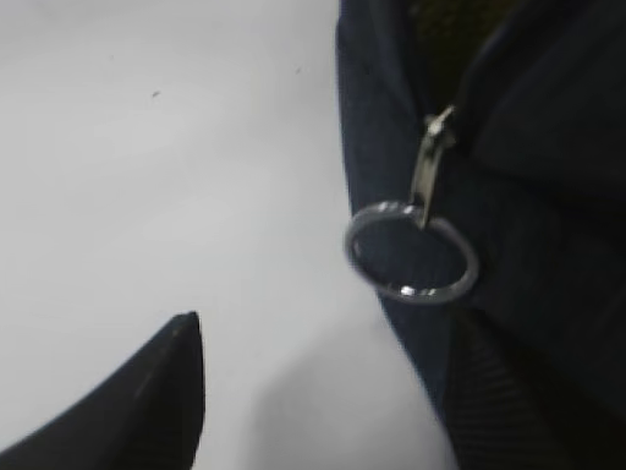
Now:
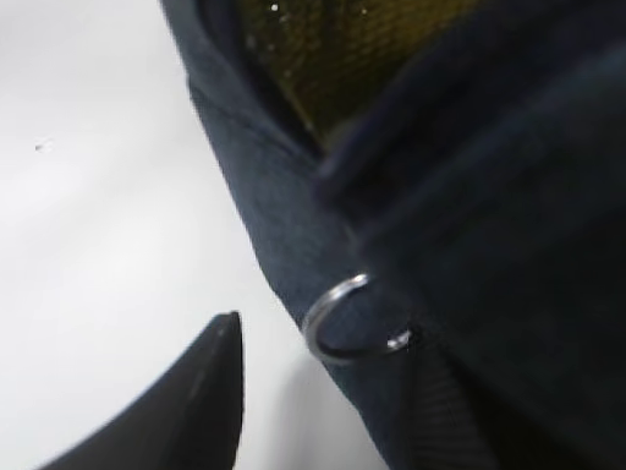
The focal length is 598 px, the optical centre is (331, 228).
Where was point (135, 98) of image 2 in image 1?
[244, 66]
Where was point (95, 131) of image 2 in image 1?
[205, 90]
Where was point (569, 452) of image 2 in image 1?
on the gripper
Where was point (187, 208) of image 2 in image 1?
[281, 172]
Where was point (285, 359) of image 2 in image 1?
[356, 320]
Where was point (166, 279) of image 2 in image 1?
[256, 231]
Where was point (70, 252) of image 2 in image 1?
[172, 193]
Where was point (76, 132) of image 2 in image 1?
[188, 88]
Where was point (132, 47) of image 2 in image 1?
[247, 19]
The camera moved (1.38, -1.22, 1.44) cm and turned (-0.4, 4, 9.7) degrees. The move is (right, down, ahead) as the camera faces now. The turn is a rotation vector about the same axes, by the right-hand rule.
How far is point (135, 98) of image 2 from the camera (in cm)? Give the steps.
Match in image 1: (244, 66)
Lens distortion: small
With the camera's turn undone = (244, 66) rotated by (0.4, -4, -9.7) degrees = (174, 80)
Parallax in x = 174 − 135 = 39 px
Pixels from centre = 174 − 331 = -157 px
Depth = (focal length × move right − pixels from centre × move ahead) / parallax = (598 × 1.38 − (-157) × 1.44) / 39 = (825.24 − (-226.08)) / 39 = 1051.32 / 39 = 27.0 cm
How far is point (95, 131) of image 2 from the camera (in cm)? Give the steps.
Match in image 1: (205, 90)
Lens distortion: small
With the camera's turn undone = (205, 90) rotated by (0.4, -4, -9.7) degrees = (138, 110)
Parallax in x = 138 − 95 = 43 px
Pixels from centre = 138 − 331 = -193 px
Depth = (focal length × move right − pixels from centre × move ahead) / parallax = (598 × 1.38 − (-193) × 1.44) / 43 = (825.24 − (-277.92)) / 43 = 1103.16 / 43 = 25.7 cm
